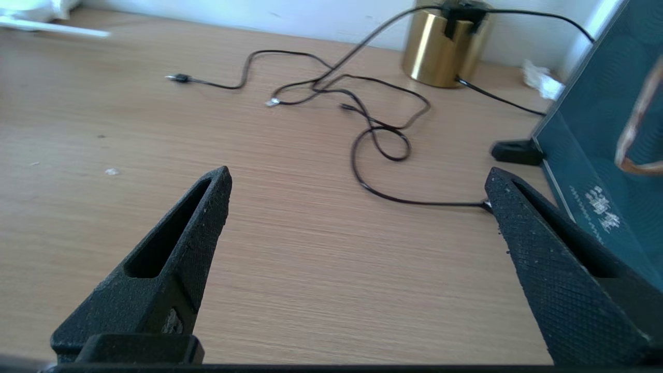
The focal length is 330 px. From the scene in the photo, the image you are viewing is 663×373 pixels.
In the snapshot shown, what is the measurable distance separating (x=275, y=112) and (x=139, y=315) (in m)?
0.403

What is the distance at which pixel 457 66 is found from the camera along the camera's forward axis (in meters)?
0.498

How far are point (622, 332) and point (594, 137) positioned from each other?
14.24 inches

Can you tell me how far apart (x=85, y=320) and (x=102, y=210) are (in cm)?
30.8

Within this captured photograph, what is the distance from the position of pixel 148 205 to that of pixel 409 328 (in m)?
0.266

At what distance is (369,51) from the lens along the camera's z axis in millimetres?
586

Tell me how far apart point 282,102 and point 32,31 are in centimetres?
41.7

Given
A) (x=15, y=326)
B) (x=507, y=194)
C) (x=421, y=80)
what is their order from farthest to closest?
(x=421, y=80) > (x=15, y=326) > (x=507, y=194)

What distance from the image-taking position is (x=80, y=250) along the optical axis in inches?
11.37

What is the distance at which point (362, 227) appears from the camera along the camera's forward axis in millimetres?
336

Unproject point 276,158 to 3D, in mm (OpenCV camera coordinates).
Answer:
(-67, -33, 388)

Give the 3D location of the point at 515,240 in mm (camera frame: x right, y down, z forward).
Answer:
(55, 16, 103)

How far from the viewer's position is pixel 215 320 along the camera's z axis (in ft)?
0.855

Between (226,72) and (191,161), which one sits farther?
(226,72)

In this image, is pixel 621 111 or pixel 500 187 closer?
pixel 500 187

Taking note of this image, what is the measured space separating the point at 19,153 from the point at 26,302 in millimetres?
190

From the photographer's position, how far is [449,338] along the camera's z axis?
27.1 centimetres

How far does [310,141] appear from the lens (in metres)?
0.413

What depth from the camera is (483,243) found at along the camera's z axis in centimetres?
33.8

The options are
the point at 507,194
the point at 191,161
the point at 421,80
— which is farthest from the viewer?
the point at 421,80

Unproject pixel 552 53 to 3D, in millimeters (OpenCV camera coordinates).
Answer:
(373, -229, 577)

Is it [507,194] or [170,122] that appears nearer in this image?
[507,194]

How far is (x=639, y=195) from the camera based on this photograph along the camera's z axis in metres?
0.287
